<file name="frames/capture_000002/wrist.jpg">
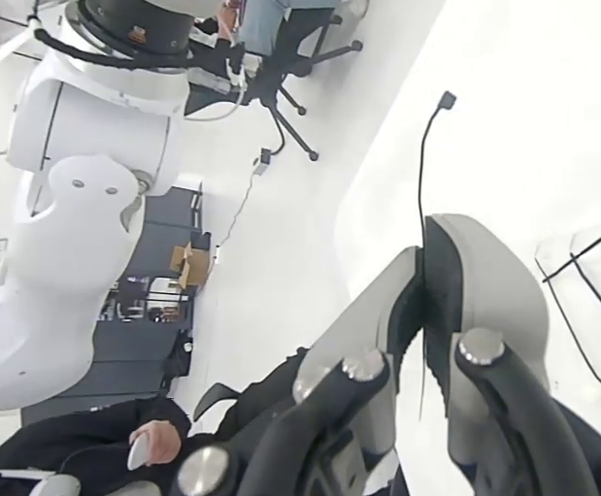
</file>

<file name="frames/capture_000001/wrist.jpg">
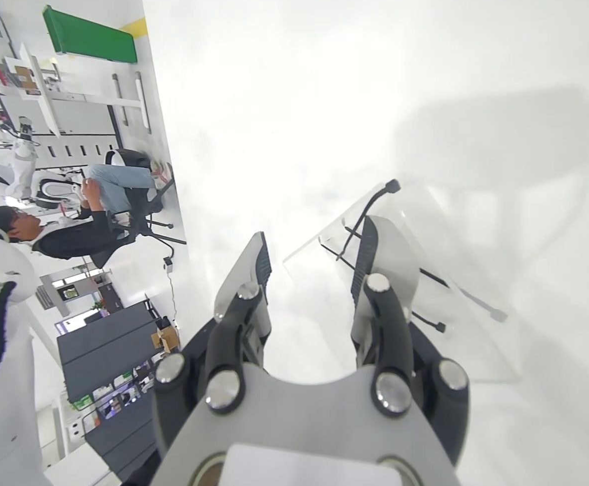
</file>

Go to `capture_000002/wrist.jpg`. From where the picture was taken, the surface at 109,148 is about 0.3 m away.
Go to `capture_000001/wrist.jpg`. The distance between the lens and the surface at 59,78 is 3.2 m.
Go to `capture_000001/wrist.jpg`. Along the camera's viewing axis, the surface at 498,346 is 0.1 m out.
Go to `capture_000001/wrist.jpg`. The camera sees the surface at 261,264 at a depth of 0.1 m.
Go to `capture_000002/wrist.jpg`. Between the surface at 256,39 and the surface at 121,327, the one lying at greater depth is the surface at 121,327.
